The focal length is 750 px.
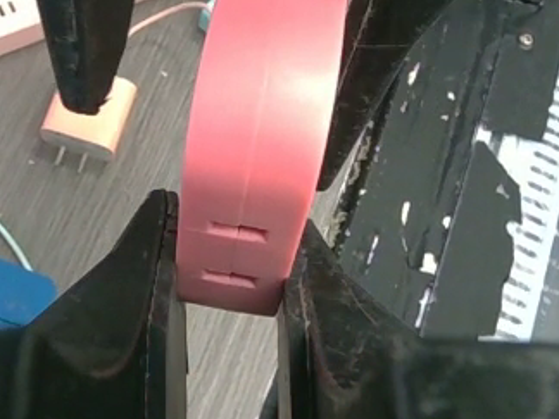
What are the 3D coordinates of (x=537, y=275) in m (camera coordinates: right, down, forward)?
(0.160, 0.040, 0.474)

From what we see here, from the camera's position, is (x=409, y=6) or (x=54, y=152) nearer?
(x=409, y=6)

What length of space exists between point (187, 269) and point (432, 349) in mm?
76

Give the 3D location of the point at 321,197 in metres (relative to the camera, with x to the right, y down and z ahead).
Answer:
(0.025, -0.008, 0.456)

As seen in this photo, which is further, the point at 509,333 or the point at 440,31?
the point at 440,31

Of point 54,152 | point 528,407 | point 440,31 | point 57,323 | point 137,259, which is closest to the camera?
point 528,407

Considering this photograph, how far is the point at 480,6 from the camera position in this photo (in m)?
0.517

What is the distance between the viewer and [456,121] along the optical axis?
49.0 cm

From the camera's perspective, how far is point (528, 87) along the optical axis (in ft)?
1.662

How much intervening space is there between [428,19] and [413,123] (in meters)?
0.388

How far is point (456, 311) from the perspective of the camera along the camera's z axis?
45.4cm

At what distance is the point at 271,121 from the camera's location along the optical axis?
0.291 ft

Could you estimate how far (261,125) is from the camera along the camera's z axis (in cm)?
8.9

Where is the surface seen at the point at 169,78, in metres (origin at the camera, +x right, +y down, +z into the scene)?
(-0.067, -0.081, 0.450)

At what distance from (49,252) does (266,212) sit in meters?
0.338

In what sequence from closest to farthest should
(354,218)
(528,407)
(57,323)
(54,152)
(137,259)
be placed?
(528,407), (57,323), (137,259), (54,152), (354,218)

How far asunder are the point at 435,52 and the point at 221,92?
17.18 inches

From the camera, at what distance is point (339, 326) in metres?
0.087

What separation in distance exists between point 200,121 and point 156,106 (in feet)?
1.198

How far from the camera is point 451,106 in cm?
49.2

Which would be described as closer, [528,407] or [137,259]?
[528,407]

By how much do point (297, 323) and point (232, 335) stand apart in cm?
33.8

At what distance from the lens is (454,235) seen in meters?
0.466
